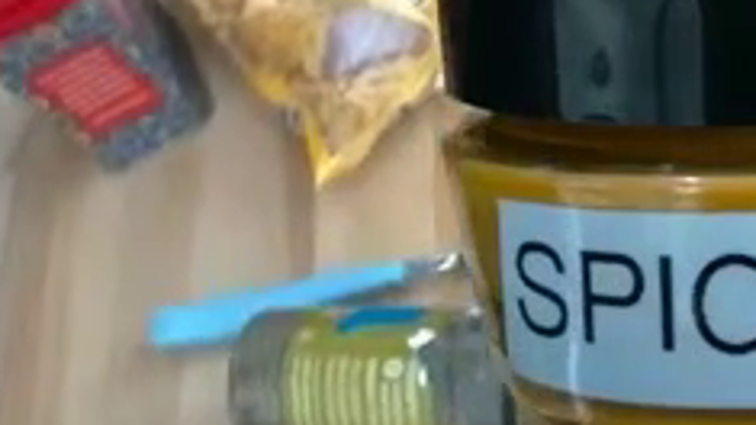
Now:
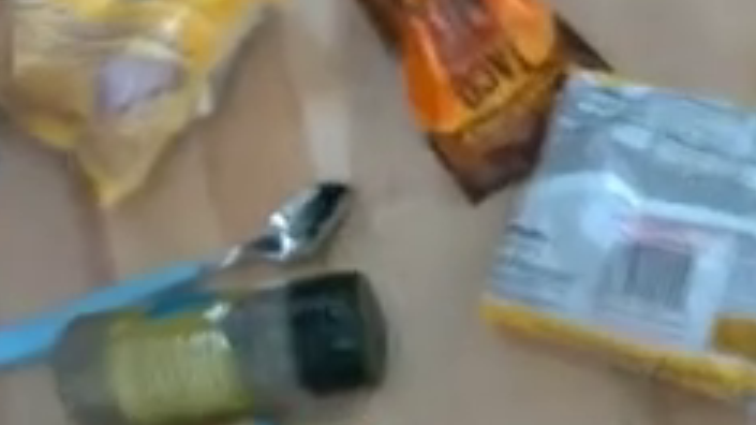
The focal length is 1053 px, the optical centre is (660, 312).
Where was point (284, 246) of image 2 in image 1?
hidden
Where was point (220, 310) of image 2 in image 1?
[424, 336]
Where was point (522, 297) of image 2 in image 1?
out of view
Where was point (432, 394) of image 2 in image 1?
out of view
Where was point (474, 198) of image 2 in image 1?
hidden
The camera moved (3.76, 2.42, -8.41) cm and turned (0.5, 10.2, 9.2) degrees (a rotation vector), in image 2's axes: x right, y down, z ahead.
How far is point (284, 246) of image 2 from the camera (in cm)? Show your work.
Match in image 1: hidden, so can't triangulate
Estimated depth ≈ 40.5 cm
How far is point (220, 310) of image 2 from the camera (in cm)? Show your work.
Match in image 1: (424, 336)
Lens distortion: small
Corrected for the turn = (424, 336) rotated by (-0.5, -10.2, -9.2) degrees = (226, 402)
Shift in y = 402 - 310 = 92 px
Pixels from centre = 402 - 312 = 90 px
Depth = (focal length * move down - pixels from centre * move ahead) / shift = (1053 * 2.42 - 90 * (-8.41)) / 92 = (2548.26 - (-756.9)) / 92 = 3305.16 / 92 = 35.9 cm
